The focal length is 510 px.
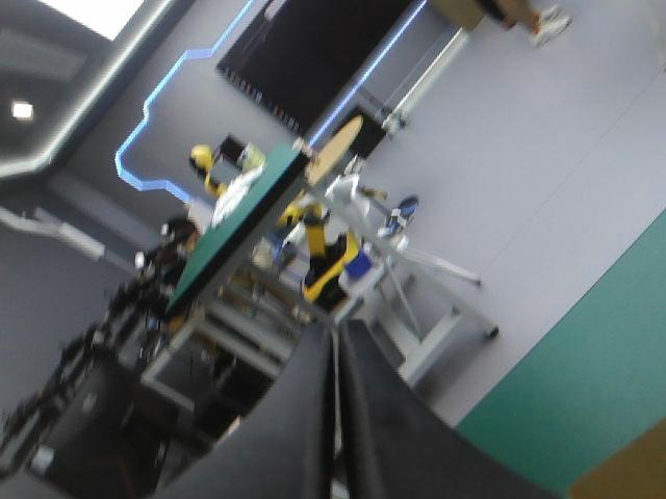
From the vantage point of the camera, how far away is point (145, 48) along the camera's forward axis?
4339 millimetres

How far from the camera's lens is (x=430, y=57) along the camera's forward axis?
4.648 meters

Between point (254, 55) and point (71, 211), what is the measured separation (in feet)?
6.956

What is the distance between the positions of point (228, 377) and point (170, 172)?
273.2 centimetres

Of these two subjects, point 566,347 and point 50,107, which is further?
point 50,107

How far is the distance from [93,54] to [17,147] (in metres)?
1.026

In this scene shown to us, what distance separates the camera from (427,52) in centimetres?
463.6

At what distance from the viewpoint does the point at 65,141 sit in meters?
4.446

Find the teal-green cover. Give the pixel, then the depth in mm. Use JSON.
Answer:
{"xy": [583, 353], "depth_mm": 634}

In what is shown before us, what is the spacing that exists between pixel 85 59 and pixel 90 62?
40 millimetres

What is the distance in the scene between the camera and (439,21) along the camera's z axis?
456.7cm

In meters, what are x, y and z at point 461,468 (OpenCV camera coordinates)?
(0.016, 0.030, 0.063)

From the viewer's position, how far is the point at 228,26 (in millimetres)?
4368

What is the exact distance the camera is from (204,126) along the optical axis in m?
4.586

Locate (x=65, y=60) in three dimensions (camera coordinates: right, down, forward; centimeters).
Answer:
(-212.5, -131.6, 419.2)

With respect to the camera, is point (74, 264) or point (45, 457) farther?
point (74, 264)

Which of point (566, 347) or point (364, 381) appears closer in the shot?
point (364, 381)

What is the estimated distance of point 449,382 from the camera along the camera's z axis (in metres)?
1.892
